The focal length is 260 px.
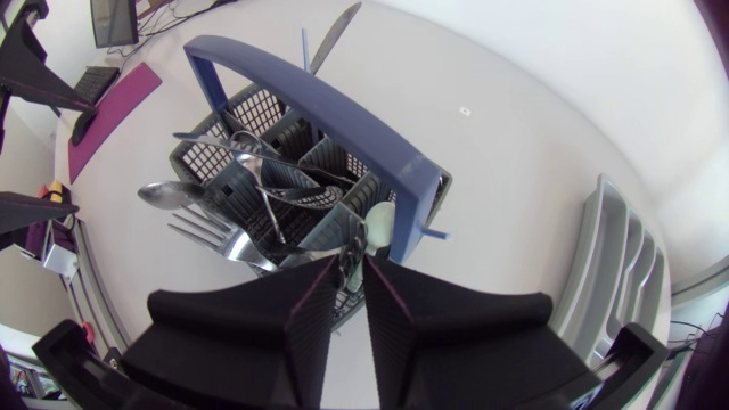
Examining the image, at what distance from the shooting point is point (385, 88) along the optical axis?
410 mm

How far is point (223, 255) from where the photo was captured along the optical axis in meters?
0.148

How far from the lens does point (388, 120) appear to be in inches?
14.82

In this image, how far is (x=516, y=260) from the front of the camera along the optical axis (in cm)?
27.9

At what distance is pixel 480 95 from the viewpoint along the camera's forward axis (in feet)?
1.354

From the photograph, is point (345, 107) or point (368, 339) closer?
point (345, 107)

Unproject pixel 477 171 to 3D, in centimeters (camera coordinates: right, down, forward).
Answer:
(17.5, -2.9, 33.8)

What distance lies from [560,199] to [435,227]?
235 mm

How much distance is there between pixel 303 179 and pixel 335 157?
58 mm

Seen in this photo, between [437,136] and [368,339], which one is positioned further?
[437,136]

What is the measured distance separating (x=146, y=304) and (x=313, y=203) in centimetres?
29.3

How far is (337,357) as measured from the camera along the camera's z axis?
0.766 ft

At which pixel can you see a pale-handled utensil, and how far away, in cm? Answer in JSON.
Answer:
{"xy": [382, 222], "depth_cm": 15.4}

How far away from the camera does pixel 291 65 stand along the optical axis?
0.107m

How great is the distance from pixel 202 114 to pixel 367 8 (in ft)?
1.638

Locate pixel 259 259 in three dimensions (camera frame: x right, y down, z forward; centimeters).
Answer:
(-6.3, 4.5, 16.1)

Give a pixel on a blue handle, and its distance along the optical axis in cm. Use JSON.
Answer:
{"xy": [320, 103], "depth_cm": 9.7}

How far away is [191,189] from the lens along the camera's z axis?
0.475 feet

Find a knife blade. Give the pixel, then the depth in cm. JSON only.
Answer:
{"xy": [336, 32], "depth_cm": 19.2}

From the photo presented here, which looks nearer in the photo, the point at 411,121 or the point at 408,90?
the point at 411,121
